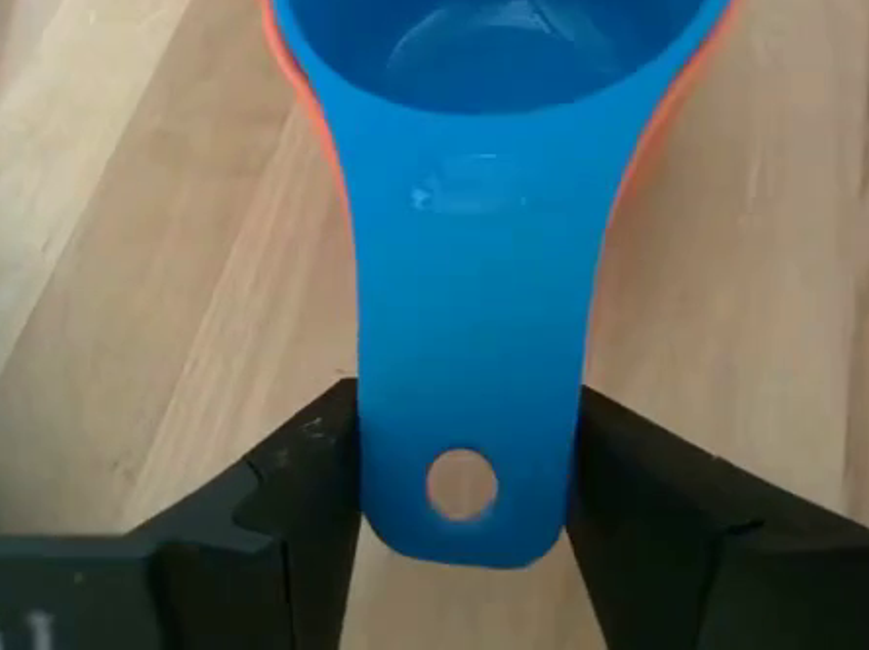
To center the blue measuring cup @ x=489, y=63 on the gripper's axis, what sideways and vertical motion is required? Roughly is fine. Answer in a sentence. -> To aim the arm at the blue measuring cup @ x=489, y=63, jog it 0.01 m right and 0.06 m up.
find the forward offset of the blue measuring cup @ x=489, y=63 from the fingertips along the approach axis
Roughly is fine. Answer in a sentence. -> The forward distance from the fingertips along the tool axis to the blue measuring cup @ x=489, y=63 is 0.07 m.
